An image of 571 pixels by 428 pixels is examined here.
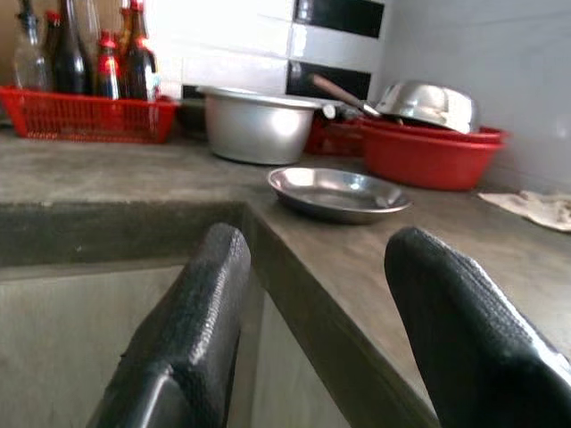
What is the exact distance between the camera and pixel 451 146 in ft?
1.992

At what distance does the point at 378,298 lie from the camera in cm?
28.6

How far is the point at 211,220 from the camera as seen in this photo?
46.4 centimetres

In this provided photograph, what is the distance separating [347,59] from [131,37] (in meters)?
0.612

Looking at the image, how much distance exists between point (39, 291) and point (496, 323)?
1.587ft

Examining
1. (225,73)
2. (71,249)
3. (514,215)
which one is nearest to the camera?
(71,249)

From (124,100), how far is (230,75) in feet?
1.179

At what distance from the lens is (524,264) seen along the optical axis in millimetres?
390

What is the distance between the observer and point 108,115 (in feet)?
2.241

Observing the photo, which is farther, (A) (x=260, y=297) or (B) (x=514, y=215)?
(B) (x=514, y=215)

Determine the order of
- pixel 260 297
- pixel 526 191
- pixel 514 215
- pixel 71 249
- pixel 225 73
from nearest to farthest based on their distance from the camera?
1. pixel 71 249
2. pixel 260 297
3. pixel 514 215
4. pixel 526 191
5. pixel 225 73

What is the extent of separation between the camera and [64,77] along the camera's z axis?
26.44 inches

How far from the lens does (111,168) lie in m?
0.535

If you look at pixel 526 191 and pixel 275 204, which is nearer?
pixel 275 204

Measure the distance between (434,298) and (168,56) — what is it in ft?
3.171

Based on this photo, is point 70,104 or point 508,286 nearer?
point 508,286

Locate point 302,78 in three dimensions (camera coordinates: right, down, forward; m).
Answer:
(0.043, -0.373, 1.033)

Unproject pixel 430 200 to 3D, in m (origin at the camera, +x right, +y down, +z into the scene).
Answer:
(0.238, -0.015, 0.600)

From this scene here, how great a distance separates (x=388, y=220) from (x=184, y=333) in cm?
43.5

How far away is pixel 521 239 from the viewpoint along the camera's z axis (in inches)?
18.32

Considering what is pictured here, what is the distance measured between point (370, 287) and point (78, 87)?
675mm

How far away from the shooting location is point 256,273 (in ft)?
1.495

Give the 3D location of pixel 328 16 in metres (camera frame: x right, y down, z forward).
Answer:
(0.116, -0.535, 1.001)
